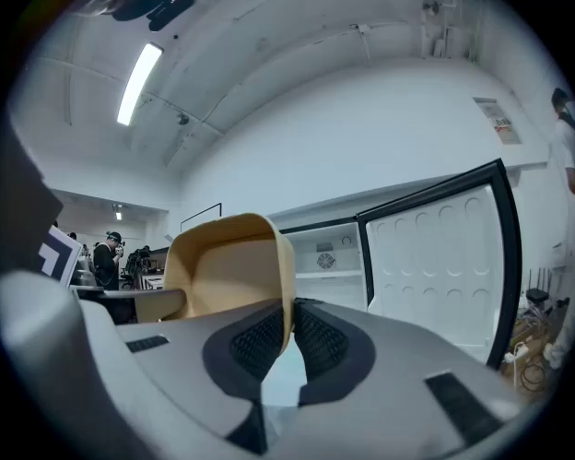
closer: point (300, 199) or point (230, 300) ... Point (230, 300).
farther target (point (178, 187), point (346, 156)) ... Point (178, 187).
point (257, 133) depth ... 154.9 cm.
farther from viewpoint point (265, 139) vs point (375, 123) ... Point (265, 139).
